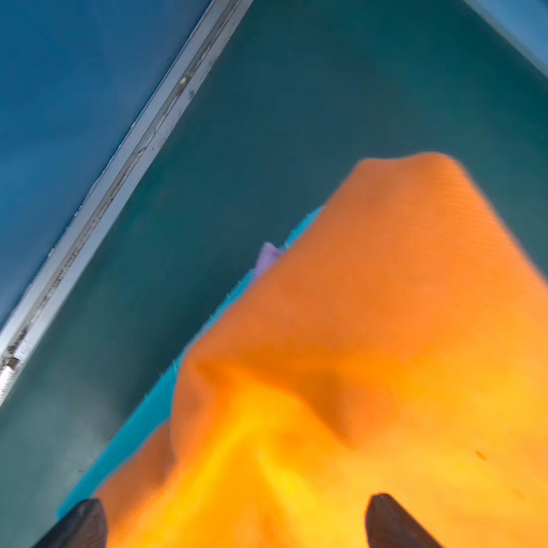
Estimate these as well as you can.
**Relative to my gripper, is the frame rail seen at (58, 282) on the left or the right?**
Left

**Tell me whether the jaws would still fall short of the frame rail seen at (58, 282) once pushed 9 centimetres along their axis.**
Yes

